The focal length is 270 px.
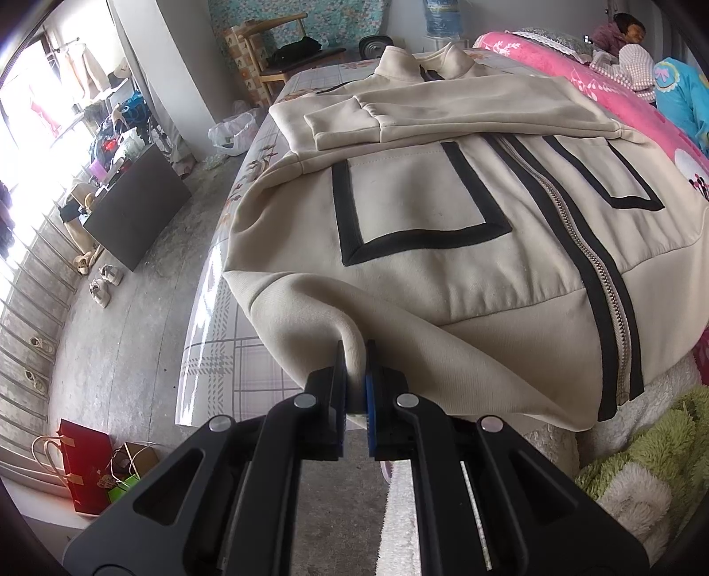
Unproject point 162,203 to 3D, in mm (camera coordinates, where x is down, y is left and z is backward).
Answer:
(-419, 1020, -1127)

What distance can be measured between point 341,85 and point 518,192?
1.180ft

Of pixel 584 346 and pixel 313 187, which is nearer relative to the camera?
pixel 584 346

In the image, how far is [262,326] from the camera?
4.92 inches

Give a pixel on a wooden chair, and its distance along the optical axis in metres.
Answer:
[274, 77], 1.054 metres

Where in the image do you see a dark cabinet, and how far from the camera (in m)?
(138, 213), 1.007 m

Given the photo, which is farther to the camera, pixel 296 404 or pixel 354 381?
pixel 354 381

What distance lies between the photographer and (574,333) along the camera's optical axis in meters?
0.118

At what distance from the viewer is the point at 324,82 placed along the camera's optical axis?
0.453 m

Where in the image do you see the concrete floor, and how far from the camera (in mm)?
[133,337], 846 mm

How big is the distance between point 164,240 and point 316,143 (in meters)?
1.292

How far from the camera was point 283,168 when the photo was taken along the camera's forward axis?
0.750ft

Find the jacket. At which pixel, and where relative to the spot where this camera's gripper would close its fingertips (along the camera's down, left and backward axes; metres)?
(443,231), offset (-0.070, -0.059, -0.043)

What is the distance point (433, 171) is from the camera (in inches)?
8.27

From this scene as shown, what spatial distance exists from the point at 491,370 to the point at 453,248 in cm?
8.4

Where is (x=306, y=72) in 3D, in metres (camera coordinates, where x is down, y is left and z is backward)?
(-0.557, 0.132, -0.553)

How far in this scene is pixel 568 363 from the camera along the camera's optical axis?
112 mm

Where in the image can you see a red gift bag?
(84, 465)

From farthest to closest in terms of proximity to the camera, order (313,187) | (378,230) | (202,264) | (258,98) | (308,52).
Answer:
(258,98), (308,52), (202,264), (313,187), (378,230)

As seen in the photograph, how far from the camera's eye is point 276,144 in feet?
1.004

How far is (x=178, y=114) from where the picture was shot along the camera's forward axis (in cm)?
120.2

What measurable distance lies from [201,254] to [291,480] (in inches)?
44.68
